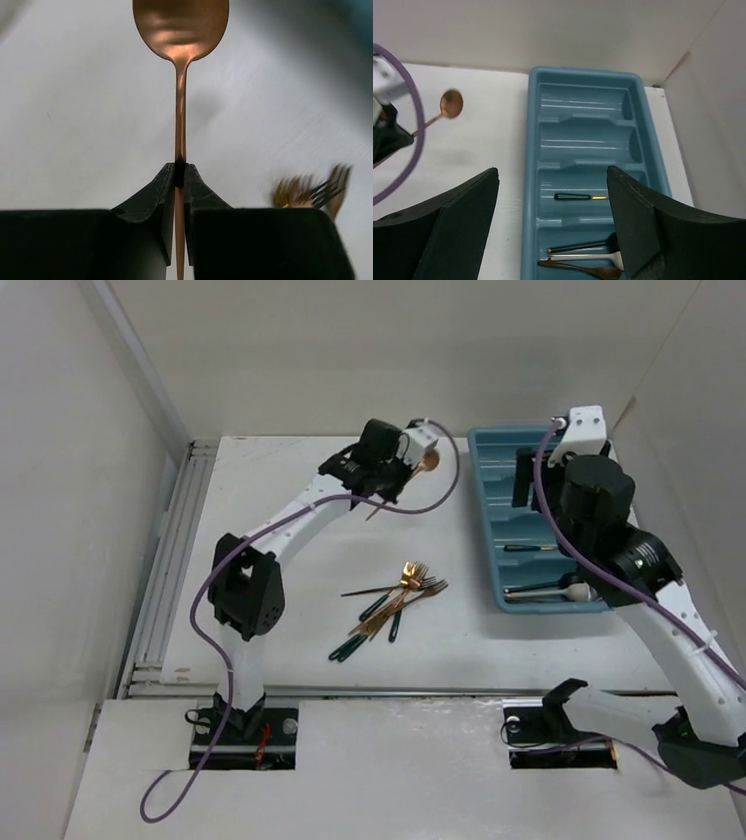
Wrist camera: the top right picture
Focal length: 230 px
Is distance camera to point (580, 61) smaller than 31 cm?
no
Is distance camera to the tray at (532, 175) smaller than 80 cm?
yes
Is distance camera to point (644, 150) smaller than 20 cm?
no
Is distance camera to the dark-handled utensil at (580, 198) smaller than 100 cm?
yes
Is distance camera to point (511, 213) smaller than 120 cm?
yes
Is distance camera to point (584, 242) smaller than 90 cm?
yes
